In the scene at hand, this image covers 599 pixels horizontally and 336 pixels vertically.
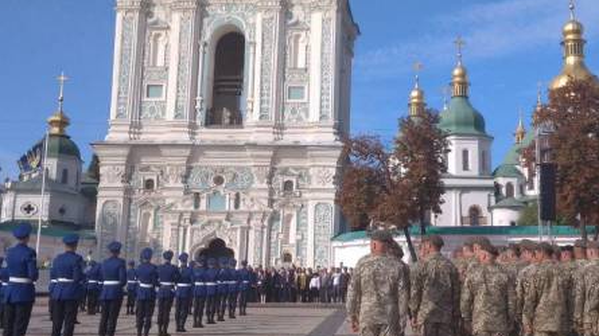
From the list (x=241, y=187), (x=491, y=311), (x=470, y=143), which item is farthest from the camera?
(x=470, y=143)

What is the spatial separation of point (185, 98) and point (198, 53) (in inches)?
94.2

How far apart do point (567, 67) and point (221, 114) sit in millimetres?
36284

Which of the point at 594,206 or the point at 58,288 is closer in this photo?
the point at 58,288

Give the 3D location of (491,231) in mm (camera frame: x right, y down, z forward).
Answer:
(8900, 2965, 38240)

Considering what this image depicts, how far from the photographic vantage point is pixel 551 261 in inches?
407

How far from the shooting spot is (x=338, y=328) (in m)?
20.4

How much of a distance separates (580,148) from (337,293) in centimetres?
1159

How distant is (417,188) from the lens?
3552 cm

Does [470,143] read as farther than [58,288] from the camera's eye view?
Yes

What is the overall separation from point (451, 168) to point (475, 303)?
204 ft

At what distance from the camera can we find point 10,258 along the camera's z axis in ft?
38.6

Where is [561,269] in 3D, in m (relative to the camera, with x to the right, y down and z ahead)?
(3.24, 1.26, 10.17)

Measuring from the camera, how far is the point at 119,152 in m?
39.5

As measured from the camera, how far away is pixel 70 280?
13.6 meters

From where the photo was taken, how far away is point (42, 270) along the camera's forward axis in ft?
124

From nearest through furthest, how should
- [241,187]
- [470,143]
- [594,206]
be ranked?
1. [594,206]
2. [241,187]
3. [470,143]

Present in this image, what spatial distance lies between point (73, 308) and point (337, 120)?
27364 mm

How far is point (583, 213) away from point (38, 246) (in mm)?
23176

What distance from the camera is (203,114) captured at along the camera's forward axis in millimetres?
40108

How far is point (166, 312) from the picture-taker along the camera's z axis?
58.4 ft

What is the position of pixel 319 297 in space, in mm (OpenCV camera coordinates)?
(858, 5393, 35052)
